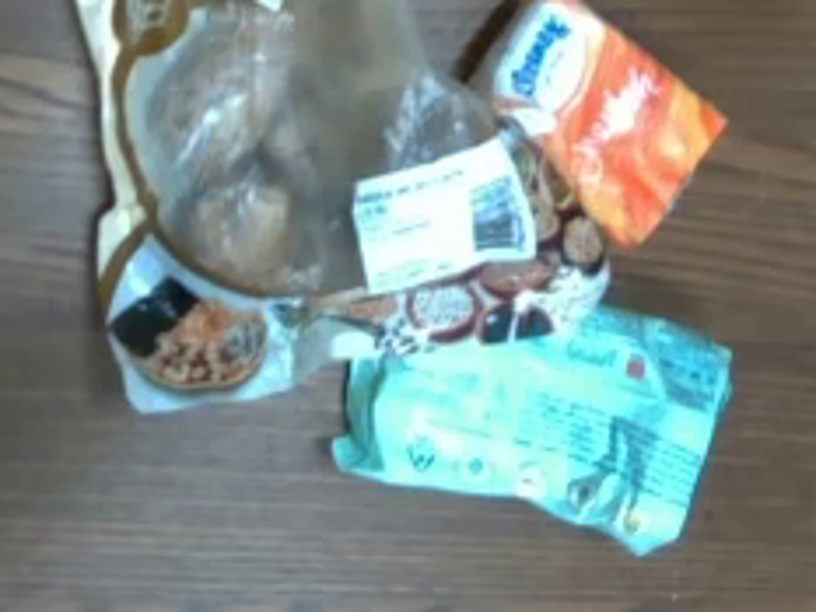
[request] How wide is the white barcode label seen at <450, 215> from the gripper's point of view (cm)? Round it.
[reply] 3 centimeters
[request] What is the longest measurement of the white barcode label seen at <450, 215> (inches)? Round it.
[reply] 2 inches
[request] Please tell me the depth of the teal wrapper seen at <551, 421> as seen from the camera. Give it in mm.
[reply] 345 millimeters
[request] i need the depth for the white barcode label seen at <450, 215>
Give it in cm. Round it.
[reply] 31 centimeters
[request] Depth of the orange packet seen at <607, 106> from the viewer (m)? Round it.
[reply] 0.35 meters
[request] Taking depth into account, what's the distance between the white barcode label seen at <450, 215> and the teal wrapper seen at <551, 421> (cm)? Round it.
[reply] 8 centimeters
